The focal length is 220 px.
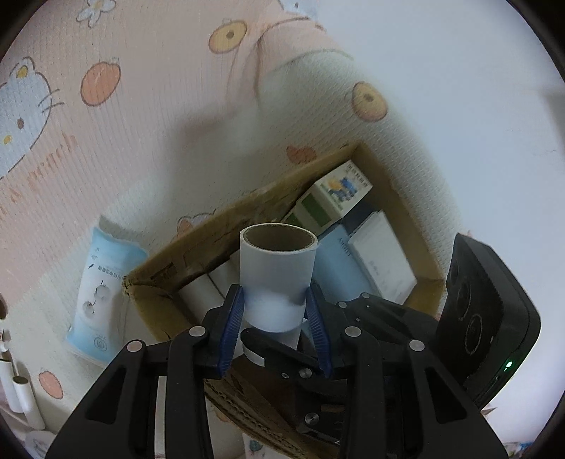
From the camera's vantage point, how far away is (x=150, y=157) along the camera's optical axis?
322 mm

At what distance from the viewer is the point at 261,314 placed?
123 mm

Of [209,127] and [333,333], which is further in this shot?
[209,127]

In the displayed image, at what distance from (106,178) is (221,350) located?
375mm

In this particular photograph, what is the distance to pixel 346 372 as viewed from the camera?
6.8 centimetres

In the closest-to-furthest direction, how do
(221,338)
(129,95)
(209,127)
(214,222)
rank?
(221,338)
(214,222)
(129,95)
(209,127)

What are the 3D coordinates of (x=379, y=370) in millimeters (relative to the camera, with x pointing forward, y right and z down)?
(58, 34, 47)

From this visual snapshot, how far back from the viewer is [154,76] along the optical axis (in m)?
0.267

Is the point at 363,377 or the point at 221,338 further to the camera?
the point at 221,338

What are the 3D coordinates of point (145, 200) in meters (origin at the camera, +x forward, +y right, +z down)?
(0.309, -0.225, -0.055)

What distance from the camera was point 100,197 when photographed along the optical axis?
10.65 inches

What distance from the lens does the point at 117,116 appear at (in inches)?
10.36

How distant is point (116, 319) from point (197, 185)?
258 millimetres

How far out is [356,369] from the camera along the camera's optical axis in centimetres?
6.0

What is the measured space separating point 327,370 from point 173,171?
0.376 meters

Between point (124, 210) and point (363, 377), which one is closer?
point (363, 377)

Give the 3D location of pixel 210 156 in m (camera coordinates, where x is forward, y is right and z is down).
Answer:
(0.371, -0.129, -0.142)

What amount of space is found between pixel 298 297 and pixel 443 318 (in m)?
0.091

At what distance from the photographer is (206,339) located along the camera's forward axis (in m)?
0.077

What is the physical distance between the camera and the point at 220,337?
8.0cm

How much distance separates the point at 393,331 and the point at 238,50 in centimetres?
47.8

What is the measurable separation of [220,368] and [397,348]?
70 millimetres

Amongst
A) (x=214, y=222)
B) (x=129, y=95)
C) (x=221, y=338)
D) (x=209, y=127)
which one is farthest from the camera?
(x=209, y=127)
